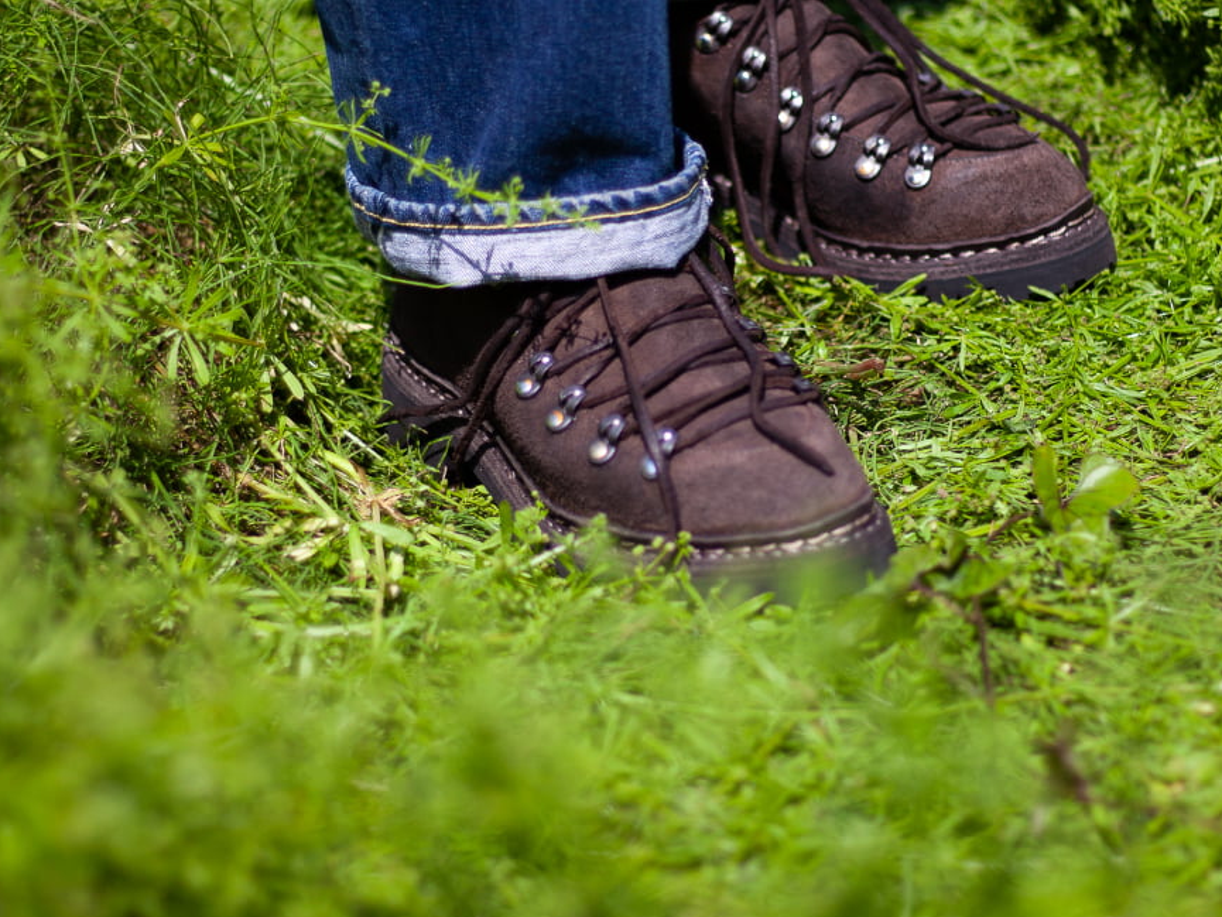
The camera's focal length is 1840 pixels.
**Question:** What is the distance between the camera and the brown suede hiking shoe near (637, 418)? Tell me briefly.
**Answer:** It's roughly 828 mm from the lens.

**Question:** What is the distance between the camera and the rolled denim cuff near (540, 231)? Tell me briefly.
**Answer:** It's roughly 836 mm from the lens.

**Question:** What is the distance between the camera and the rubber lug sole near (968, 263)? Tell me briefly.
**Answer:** It's roughly 1011 mm from the lens.

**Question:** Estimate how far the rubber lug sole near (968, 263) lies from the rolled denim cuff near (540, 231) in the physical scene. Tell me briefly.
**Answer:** Roughly 285 mm in a straight line.

